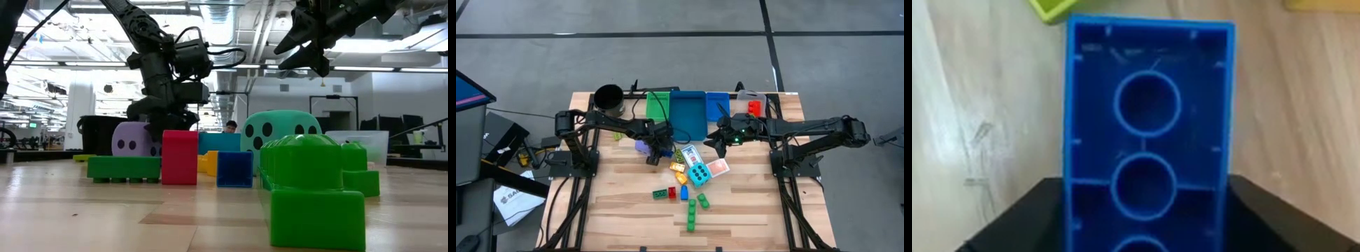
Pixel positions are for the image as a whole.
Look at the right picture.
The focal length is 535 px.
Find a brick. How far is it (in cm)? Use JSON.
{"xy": [1143, 205], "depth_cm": 9.5}
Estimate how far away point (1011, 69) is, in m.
0.115
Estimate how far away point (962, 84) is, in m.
0.115
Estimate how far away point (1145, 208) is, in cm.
9.5
